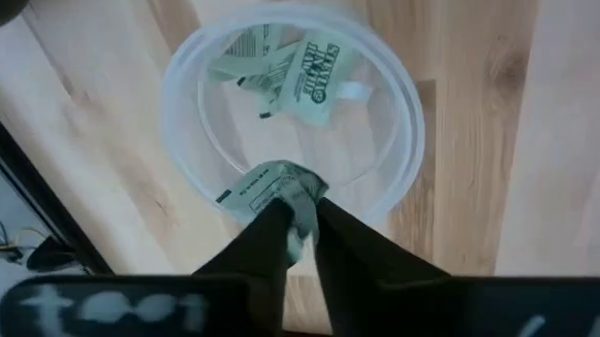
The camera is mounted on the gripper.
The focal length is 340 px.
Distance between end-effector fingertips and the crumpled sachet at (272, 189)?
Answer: 0.5 inches
